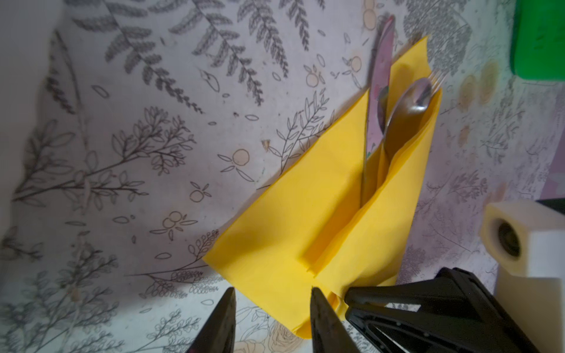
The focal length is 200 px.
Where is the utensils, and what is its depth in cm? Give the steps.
Position in the image: (409, 107)
Endpoints: (392, 111), (420, 124)
Size in pixels = sqrt((420 - 392)**2 + (124 - 111)**2) = 31 px
Real size ~ 2.2 cm
Depth = focal length * real size / size in pixels = 200 * 2.2 / 31 = 14.2 cm
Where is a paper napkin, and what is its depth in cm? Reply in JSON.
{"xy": [290, 232], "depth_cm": 12.2}
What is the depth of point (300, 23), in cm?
9.8
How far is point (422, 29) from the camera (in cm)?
13.9
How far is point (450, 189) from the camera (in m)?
0.21
